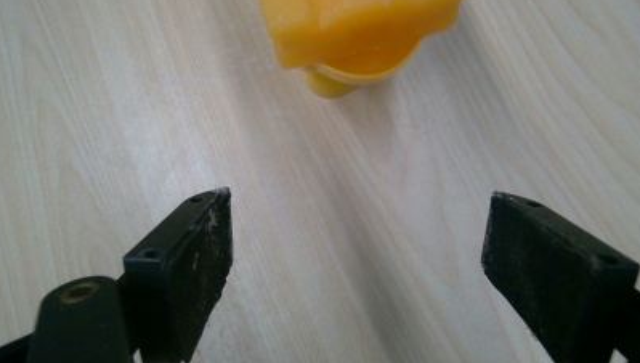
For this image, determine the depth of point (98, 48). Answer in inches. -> approx. 8.1 inches
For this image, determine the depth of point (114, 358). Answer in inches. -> approx. 1.9 inches
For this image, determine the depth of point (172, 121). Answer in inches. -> approx. 7.8 inches
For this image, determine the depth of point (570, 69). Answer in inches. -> approx. 7.5 inches
